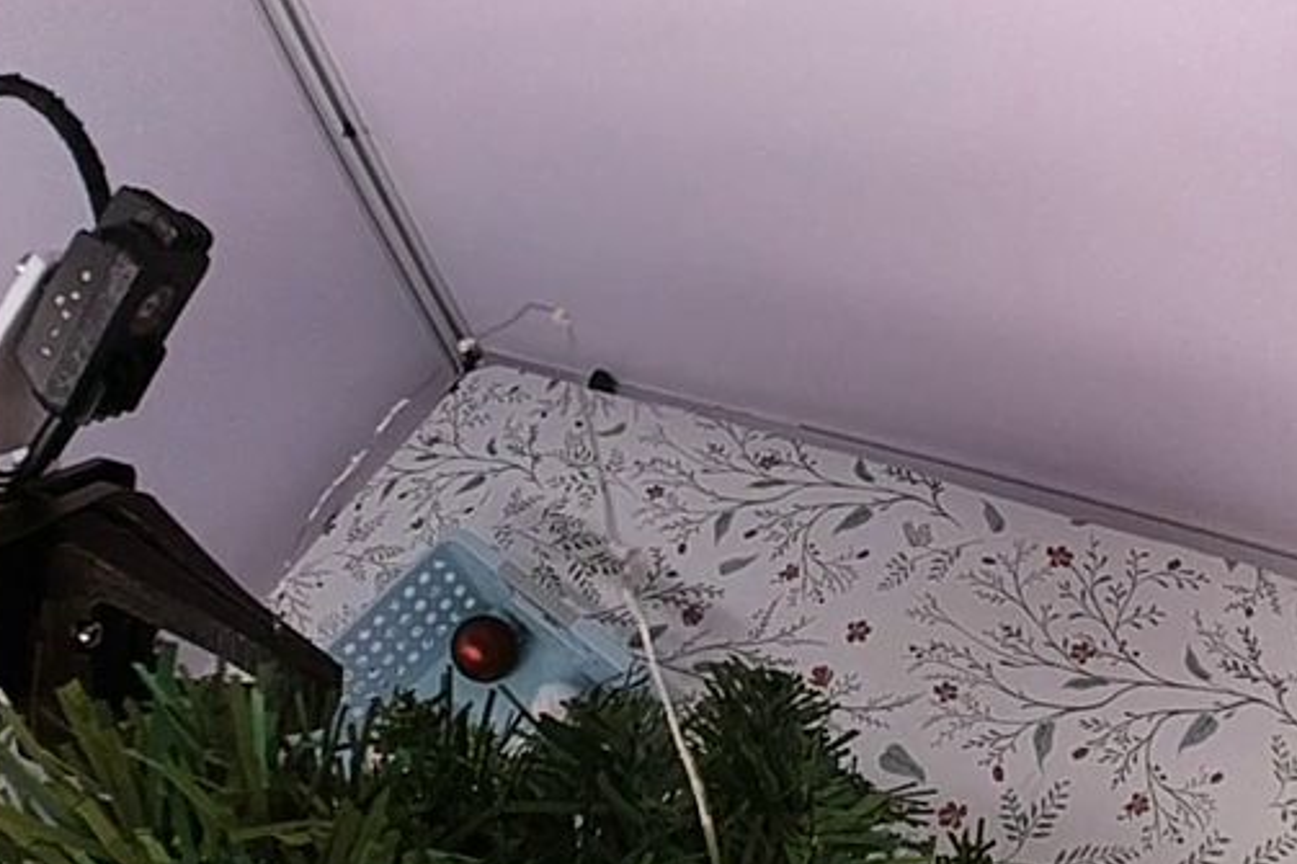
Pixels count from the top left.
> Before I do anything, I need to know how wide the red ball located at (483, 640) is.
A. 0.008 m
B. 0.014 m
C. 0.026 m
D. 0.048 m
D
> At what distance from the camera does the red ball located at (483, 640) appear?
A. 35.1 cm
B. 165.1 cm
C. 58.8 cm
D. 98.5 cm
C
